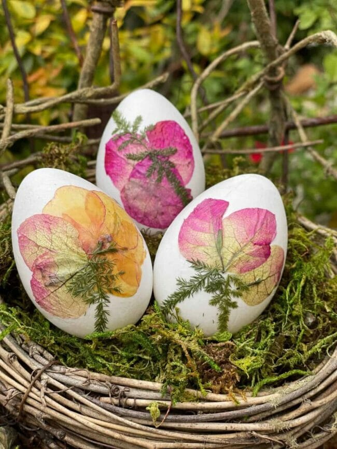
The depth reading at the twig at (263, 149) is 33.4 cm.
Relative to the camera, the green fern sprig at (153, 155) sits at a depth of 29.3 cm.
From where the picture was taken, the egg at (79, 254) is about 26.0 cm away.
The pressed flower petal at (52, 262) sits 25.9 cm from the camera.
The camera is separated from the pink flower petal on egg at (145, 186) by 29.2 cm.
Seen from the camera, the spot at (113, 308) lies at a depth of 26.6 cm.
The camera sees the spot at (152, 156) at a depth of 29.3 cm.
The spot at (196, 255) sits 27.0 cm from the camera.
